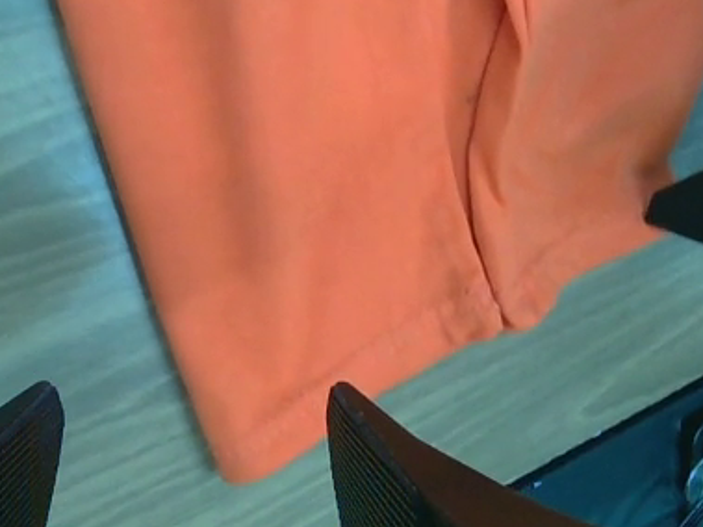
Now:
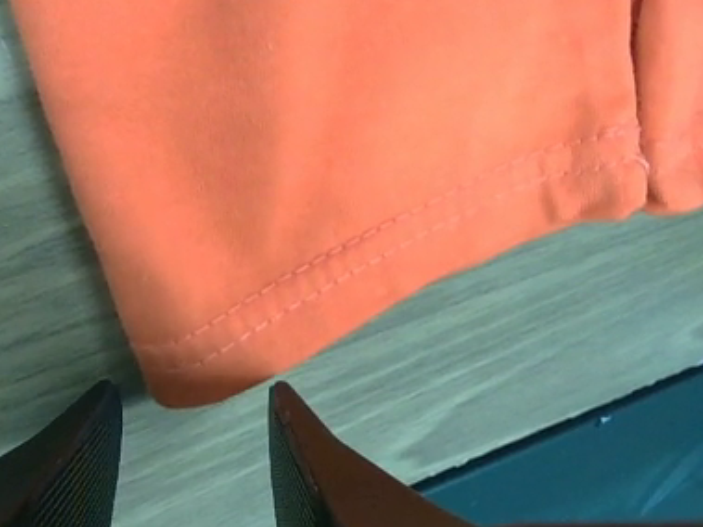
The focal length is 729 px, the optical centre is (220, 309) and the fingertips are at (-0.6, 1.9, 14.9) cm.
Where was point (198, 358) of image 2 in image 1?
[248, 449]
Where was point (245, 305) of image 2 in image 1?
[274, 413]
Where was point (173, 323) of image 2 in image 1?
[232, 427]
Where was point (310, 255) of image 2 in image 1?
[308, 380]
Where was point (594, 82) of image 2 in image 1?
[457, 263]
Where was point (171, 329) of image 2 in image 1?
[231, 431]
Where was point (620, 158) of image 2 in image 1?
[481, 304]
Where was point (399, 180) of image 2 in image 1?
[353, 330]
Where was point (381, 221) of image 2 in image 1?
[347, 356]
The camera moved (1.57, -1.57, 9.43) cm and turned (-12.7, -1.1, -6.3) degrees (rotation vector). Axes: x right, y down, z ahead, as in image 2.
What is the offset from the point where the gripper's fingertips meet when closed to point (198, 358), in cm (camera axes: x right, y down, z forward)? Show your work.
In image 1: (248, 449)
Lens distortion: small
Without the rotation = (248, 449) rotated by (12.7, 1.1, 6.3) degrees = (255, 289)
Parallax in y = 289 - 358 = -69 px
Pixels from centre = 289 - 309 = -20 px
Depth = (focal length * move down - pixels from centre * move ahead) / parallax = (729 * (-1.57) - (-20) * 9.43) / (-69) = (-1144.53 - (-188.6)) / (-69) = -955.93 / (-69) = 13.9 cm
Right of the camera = (x - centre x) * depth / focal length = (198 - 220) * 13.9 / 729 = -0.4 cm
Down from the camera = (y - centre y) * depth / focal length = (358 - 309) * 13.9 / 729 = 0.9 cm
From the fingertips = (right, down, depth) - fingertips = (-0.4, 0.9, 13.9) - (-0.6, 1.9, 14.9) = (0.2, -1.0, -1.0) cm
If I closed now, would that point be between the fingertips? maybe
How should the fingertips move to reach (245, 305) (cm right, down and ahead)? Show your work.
In image 1: (274, 413)
Lens distortion: small
Without the rotation = (274, 413) rotated by (12.7, 1.1, 6.3) degrees = (285, 257)
Parallax in y = 257 - 305 = -48 px
Pixels from centre = 257 - 309 = -52 px
Depth = (focal length * move down - pixels from centre * move ahead) / parallax = (729 * (-1.57) - (-52) * 9.43) / (-48) = (-1144.53 - (-490.36)) / (-48) = -654.17 / (-48) = 13.6 cm
Right of the camera = (x - centre x) * depth / focal length = (245 - 220) * 13.6 / 729 = 0.5 cm
Down from the camera = (y - centre y) * depth / focal length = (305 - 309) * 13.6 / 729 = -0.1 cm
From the fingertips = (right, down, depth) - fingertips = (0.5, -0.1, 13.6) - (-0.6, 1.9, 14.9) = (1.1, -2.0, -1.3) cm
If I closed now, would that point be between the fingertips? no
